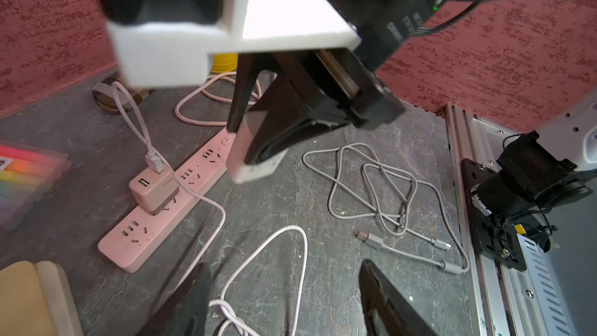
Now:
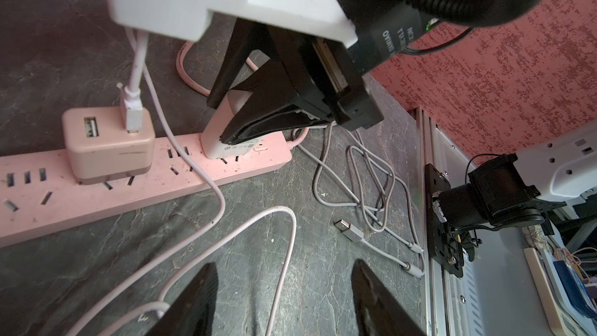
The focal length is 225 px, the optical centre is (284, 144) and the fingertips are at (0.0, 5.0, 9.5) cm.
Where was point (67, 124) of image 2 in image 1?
[133, 187]
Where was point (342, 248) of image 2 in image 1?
[366, 256]
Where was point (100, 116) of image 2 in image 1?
[144, 175]
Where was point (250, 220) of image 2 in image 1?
[267, 240]
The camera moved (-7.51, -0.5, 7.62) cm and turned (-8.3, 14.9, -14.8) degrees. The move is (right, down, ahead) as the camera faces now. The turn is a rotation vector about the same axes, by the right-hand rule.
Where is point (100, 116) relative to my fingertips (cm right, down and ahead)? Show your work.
Match in image 1: (144, 175)
Lens distortion: small, but non-square pixels can throw off triangulation
Depth ≈ 12.4 cm
Right of the camera ≈ -10.2 cm
Down from the camera ≈ -1.4 cm
From the fingertips = (right, down, depth) - fingertips = (-10.2, -1.4, 12.4) - (0.0, 5.0, 9.5) = (-10.2, -6.4, 2.9) cm
Between the fingers? no
